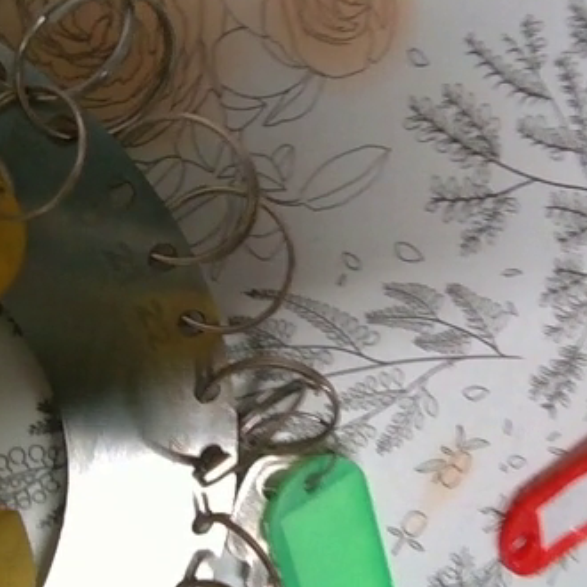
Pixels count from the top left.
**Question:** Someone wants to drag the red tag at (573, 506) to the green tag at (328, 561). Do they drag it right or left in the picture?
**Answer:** Left.

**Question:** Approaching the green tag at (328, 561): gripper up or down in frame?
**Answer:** Down.

